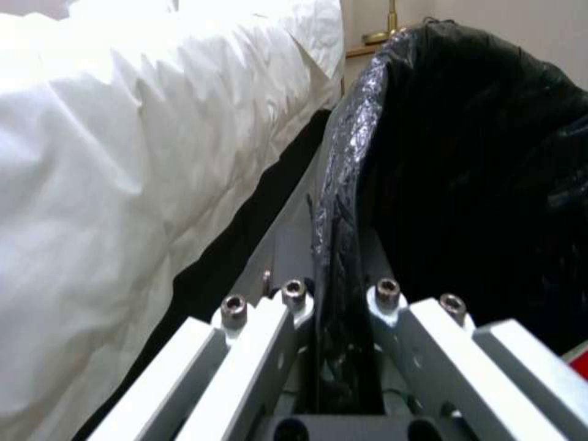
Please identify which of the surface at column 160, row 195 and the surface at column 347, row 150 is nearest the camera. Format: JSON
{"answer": "surface at column 347, row 150"}

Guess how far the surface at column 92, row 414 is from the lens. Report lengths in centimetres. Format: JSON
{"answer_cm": 26.3}

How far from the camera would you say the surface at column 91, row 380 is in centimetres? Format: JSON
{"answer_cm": 25.8}

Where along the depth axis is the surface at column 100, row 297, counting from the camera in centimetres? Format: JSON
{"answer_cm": 25.6}

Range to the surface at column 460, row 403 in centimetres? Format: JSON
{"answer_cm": 6.4}

